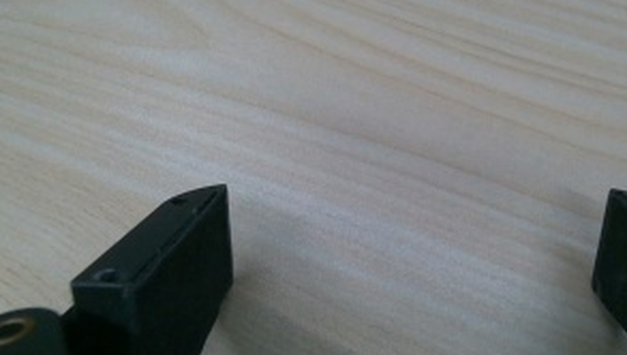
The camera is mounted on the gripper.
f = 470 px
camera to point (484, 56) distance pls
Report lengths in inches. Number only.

5.1

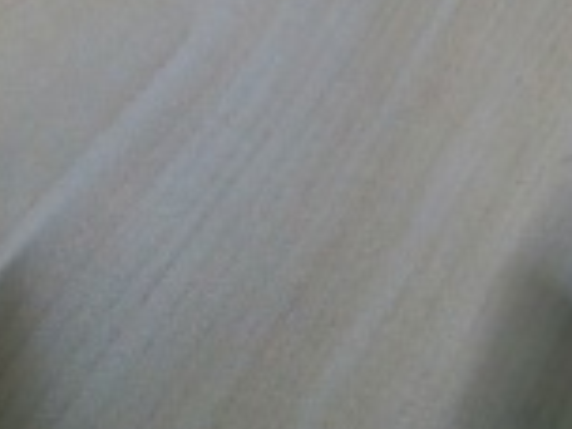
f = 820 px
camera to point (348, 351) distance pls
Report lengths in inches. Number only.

4.1

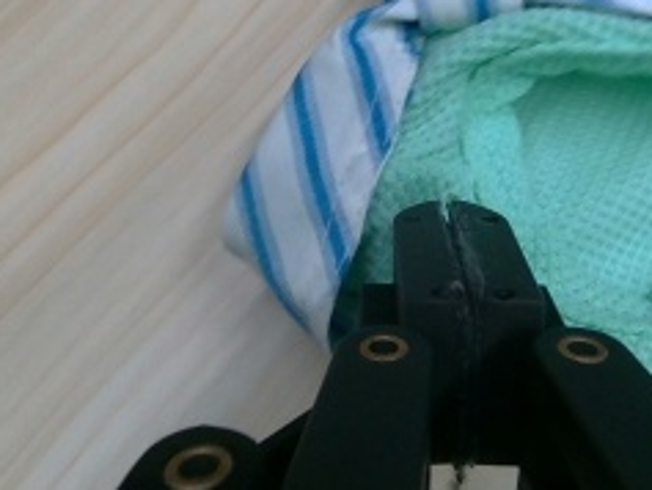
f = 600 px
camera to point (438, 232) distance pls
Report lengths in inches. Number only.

3.6

